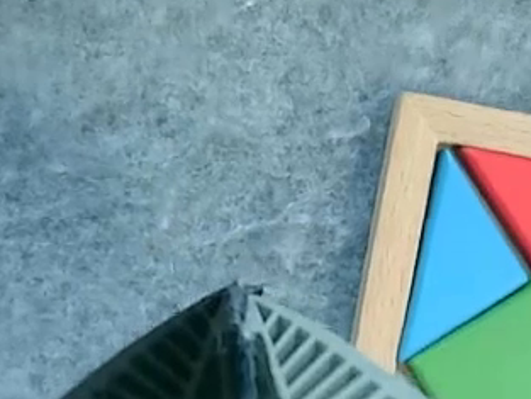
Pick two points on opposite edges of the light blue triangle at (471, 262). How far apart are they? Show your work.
True size ≈ 2.5 cm
Opposite edges: (420, 253), (530, 274)
Apparent size = √((530 - 420)² + (274 - 253)²) = 112 px
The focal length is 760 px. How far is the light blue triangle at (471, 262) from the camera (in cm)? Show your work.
Depth = focal length · true size / apparent size = 760 · 2.5 / 112 = 17.0 cm
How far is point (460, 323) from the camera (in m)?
0.168
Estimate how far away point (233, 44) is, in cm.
17.7
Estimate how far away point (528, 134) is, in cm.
17.0
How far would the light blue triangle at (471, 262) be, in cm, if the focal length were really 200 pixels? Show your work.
Depth = focal length · true size / apparent size = 200 · 2.5 / 112 = 4.5 cm
